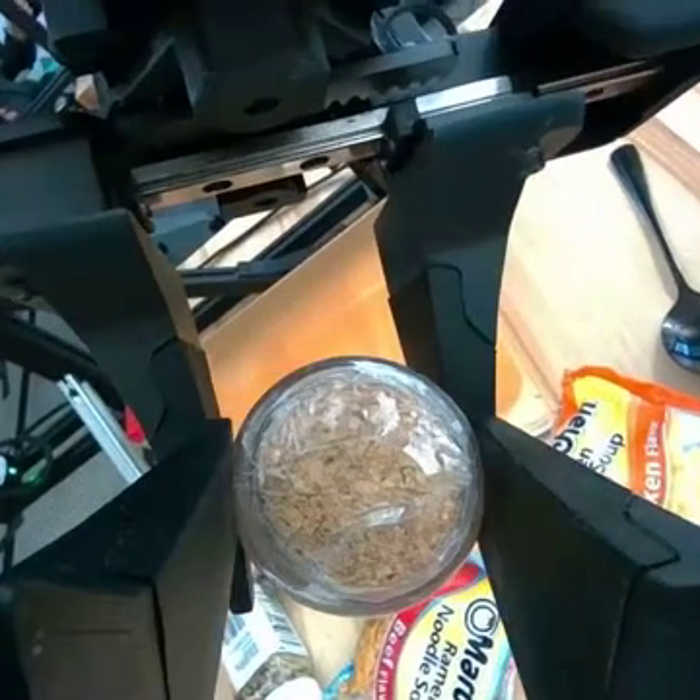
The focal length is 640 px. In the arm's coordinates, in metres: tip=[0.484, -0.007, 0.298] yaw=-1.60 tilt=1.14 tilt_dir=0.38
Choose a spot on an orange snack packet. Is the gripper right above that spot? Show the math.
Orange snack packet: at (650, 436)
Where the gripper would land: (365, 452)
Offset right in the image ≈ 0.001 m
Offset up in the image ≈ 0.104 m
Image right, in the arm's axes = (cos(yaw), sin(yaw)) = (cos(-1.60), sin(-1.60)) = (-0.029, -1.000)
Image up, in the arm's axes = (-sin(yaw), cos(yaw)) = (1.000, -0.029)
Move = offset right * image right + offset up * image up = 0.001 * (-0.029, -1.000) + 0.104 * (1.000, -0.029) = (0.104, -0.004) m
Target = tip + move = (0.484, -0.007) + (0.104, -0.004) = (0.588, -0.011) m
Length of the move = sqrt(0.104^2 + (-0.004)^2) = 0.104 m
Lined up (within 0.02 m)? 0.104 >= 0.02, so no
